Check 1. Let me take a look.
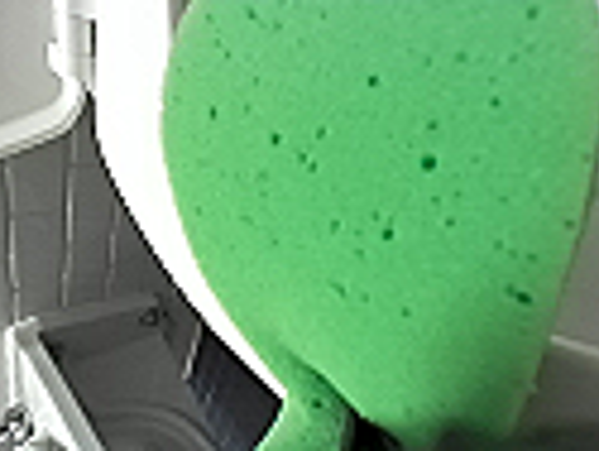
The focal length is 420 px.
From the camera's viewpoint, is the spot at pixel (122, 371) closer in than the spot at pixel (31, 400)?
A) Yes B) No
B)

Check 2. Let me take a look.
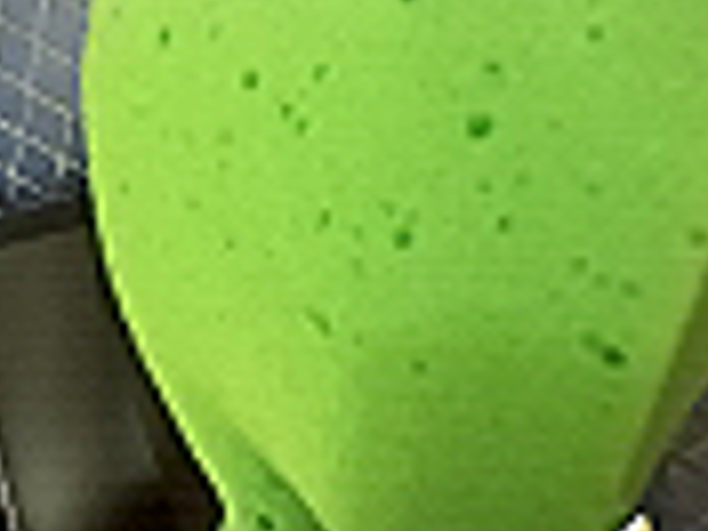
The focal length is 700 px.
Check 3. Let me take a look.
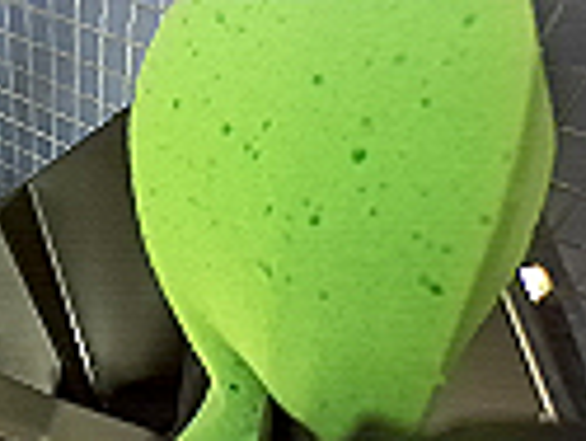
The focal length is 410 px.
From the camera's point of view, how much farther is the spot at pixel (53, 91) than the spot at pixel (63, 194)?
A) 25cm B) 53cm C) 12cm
A)

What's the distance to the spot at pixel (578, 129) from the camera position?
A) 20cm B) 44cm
B)

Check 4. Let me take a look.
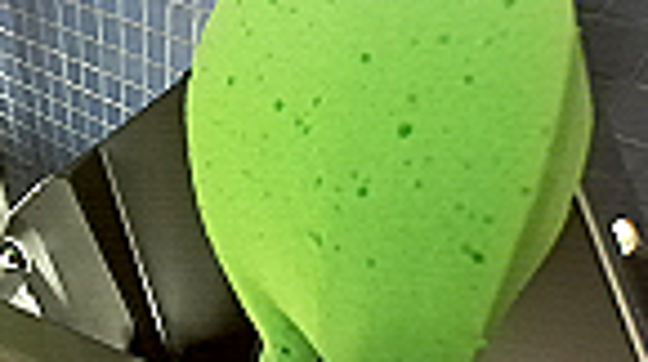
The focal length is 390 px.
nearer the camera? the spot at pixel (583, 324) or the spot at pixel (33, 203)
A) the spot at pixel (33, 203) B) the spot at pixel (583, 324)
B)

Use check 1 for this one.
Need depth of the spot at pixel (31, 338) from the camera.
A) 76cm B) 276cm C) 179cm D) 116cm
A)

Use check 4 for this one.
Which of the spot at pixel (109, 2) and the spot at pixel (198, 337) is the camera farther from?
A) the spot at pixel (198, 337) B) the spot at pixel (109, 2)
B)

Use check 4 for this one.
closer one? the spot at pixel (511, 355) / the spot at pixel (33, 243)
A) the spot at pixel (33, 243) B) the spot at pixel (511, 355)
B)

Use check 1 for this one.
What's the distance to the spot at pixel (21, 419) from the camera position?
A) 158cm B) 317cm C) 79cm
C)

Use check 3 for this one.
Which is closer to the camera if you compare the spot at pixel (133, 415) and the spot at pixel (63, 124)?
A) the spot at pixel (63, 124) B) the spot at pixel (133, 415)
B)

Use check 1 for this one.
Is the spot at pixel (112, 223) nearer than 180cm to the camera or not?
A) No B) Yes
B)

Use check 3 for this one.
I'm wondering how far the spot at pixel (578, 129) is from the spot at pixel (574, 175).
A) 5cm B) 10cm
A)

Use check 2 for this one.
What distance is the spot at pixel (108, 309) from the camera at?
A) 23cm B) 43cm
B)

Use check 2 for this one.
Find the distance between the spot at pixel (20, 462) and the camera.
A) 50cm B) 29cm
A)

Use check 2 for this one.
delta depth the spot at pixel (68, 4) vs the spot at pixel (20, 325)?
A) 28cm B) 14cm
B)

